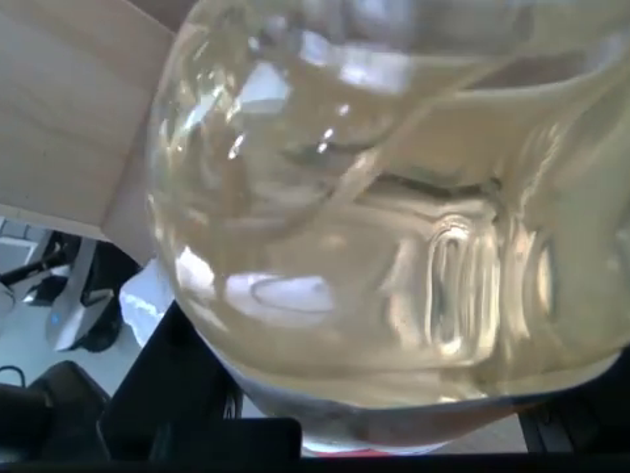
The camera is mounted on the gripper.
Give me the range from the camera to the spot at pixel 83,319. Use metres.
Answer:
1.661 metres
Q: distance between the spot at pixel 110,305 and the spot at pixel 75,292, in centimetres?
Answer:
13.9 centimetres
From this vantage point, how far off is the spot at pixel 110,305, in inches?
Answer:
68.0 inches
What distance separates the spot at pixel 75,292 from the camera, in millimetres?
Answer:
1655 millimetres
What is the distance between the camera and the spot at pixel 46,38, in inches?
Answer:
21.6 inches
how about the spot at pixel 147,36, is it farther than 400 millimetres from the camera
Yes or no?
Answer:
Yes
